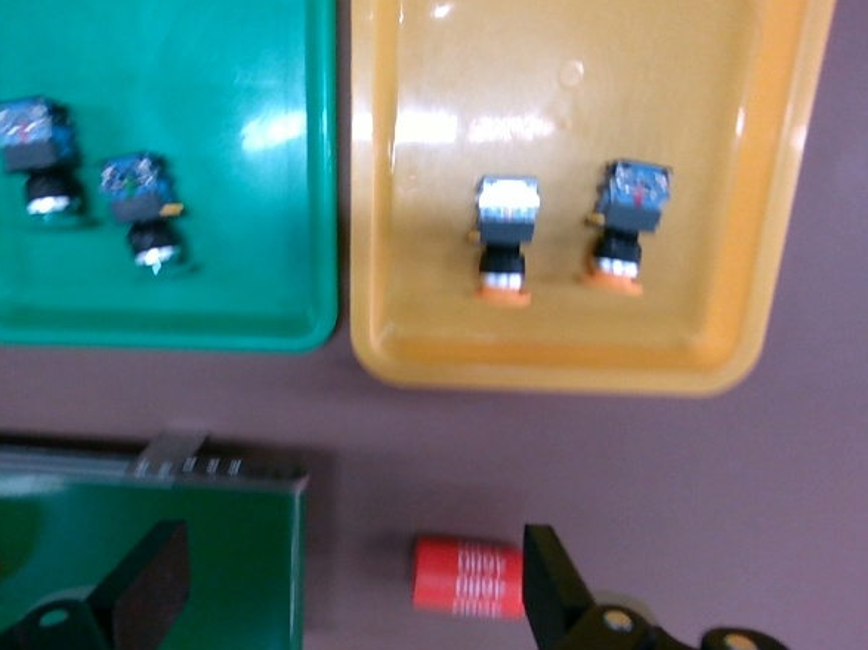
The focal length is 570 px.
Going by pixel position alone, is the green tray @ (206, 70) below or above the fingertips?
above
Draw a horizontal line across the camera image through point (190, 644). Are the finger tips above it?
yes
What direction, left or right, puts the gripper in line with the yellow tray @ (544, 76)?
right
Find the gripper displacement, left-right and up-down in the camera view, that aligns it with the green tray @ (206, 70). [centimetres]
11 to the left; 20 up
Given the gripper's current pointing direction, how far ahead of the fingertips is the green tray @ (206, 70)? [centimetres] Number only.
22
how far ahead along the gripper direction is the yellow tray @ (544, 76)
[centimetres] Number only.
21
